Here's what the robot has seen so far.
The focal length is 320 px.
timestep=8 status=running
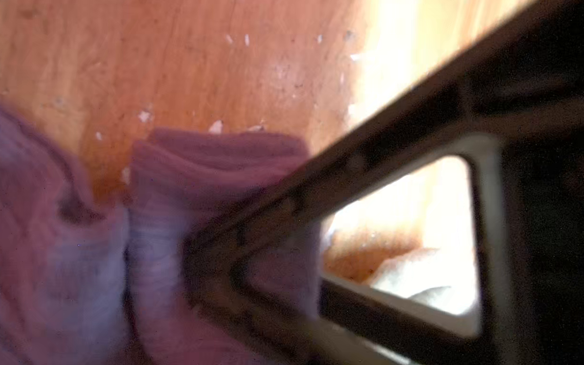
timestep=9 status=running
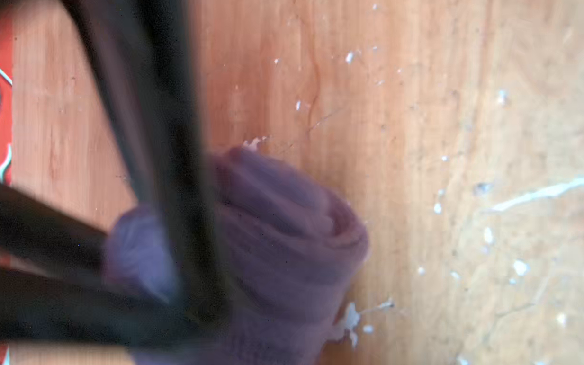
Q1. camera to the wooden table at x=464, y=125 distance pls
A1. About 11.4 cm.

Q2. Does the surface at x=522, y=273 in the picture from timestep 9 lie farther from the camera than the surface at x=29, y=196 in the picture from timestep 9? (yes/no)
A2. Yes.

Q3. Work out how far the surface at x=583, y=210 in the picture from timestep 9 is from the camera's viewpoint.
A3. About 9.9 cm.

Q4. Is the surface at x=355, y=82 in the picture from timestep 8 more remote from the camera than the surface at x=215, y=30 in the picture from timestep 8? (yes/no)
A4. Yes.

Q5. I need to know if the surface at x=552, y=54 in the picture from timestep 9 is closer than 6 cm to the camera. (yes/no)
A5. No.

